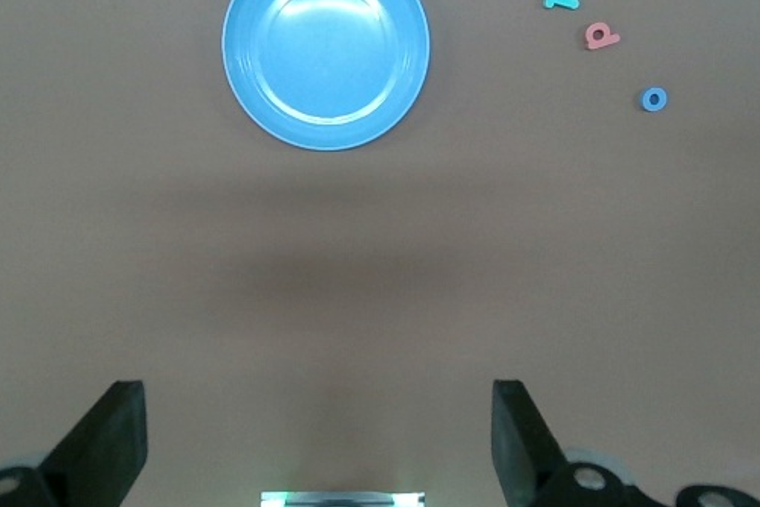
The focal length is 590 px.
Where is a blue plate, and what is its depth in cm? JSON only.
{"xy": [325, 35], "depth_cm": 57.8}
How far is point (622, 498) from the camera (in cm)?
9.9
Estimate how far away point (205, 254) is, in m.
0.627
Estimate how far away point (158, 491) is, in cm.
68.7
